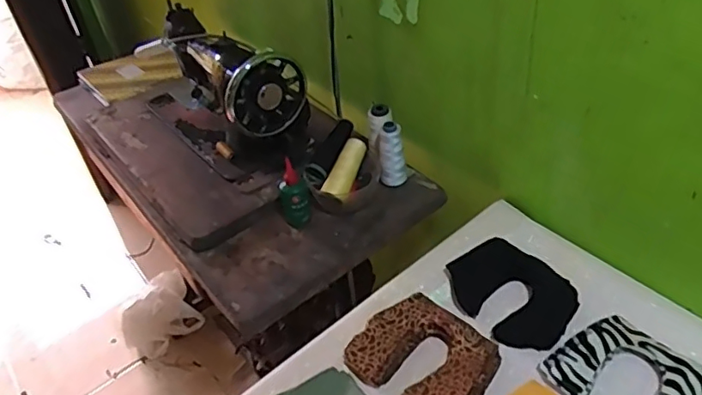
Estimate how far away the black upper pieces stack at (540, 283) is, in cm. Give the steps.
Edges: (454, 259), (560, 339)
Physical span: about 17.4 cm
Apparent span = sqrt((560 - 454)^2 + (339 - 259)^2) = 133 px
Focal length: about 570 px
Depth = focal length * physical span / apparent span = 570 * 17.4 / 133 = 74.6 cm
